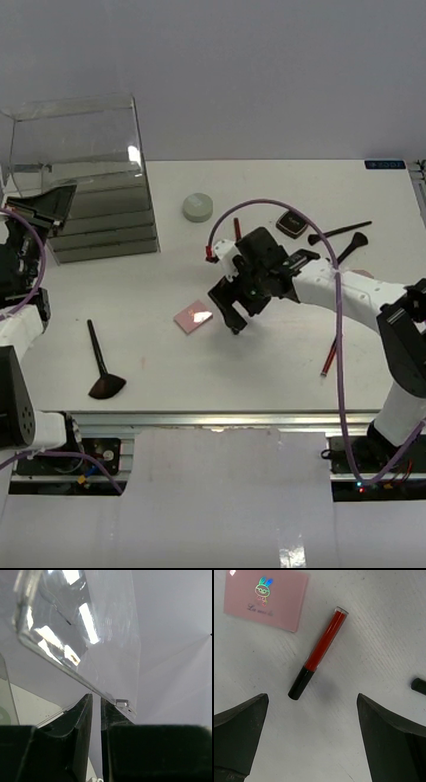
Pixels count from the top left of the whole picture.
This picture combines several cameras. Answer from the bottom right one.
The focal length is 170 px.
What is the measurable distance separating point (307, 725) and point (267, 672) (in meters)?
0.079

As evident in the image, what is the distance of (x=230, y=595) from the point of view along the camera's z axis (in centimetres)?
16.4

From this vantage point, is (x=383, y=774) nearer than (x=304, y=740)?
Yes

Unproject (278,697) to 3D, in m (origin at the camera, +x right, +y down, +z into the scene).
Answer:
(-0.048, 0.024, 0.200)

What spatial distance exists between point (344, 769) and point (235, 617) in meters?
0.224

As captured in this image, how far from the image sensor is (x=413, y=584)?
6.06 inches

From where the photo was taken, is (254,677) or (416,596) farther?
(254,677)

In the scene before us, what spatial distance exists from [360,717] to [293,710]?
0.294 ft

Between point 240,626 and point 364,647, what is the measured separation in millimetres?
130

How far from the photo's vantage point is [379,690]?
0.187 meters

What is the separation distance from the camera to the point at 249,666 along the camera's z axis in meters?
0.192

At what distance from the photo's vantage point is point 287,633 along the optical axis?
0.177 metres

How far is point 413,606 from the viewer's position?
159 mm

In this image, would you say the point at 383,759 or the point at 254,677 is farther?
the point at 254,677

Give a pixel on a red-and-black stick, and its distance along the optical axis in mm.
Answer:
(319, 654), 170 mm

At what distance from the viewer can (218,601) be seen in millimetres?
174

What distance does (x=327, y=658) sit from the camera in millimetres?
181

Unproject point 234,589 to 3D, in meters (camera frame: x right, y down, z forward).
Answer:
(-0.080, -0.081, 0.161)

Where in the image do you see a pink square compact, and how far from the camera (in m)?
(266, 598), 0.161 m
